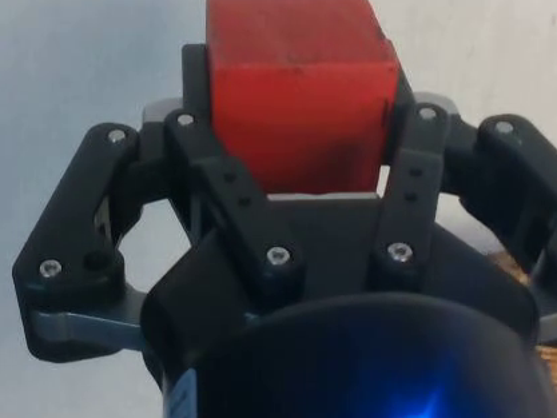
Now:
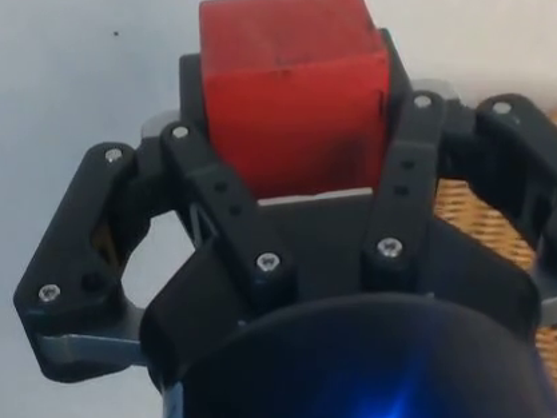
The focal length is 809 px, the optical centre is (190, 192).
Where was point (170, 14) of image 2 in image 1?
hidden
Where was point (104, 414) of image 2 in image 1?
out of view
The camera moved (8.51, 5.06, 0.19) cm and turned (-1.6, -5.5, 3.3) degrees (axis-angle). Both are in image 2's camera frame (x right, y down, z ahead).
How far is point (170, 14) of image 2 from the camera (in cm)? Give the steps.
In image 1: hidden, so can't triangulate
Estimated depth ≈ 39.6 cm
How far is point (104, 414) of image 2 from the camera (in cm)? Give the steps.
In image 1: out of view, so can't triangulate
Estimated depth ≈ 58.2 cm
